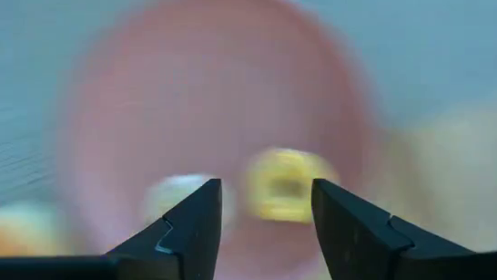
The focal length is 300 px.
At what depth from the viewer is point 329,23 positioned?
0.691ft

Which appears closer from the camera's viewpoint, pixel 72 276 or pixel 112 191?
pixel 72 276

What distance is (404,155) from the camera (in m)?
0.200

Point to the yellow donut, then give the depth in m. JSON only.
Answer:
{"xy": [282, 184], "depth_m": 0.192}

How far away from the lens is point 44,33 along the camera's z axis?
230 mm

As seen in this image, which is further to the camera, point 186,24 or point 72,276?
point 186,24

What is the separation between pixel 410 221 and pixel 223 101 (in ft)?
0.492

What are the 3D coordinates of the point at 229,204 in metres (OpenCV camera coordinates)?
(-0.013, 0.044, 0.199)

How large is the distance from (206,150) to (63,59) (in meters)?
0.137

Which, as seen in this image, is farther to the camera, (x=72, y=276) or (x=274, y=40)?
(x=274, y=40)

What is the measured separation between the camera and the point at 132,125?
19.9 centimetres

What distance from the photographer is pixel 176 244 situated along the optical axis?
61 mm

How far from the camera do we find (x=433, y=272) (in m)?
0.049

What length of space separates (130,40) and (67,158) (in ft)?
0.339

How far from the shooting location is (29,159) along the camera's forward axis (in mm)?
222

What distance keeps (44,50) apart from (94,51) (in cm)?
4.2

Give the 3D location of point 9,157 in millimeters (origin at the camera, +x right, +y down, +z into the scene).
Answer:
(-185, 13, 224)

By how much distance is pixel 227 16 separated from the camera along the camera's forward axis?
7.77 inches
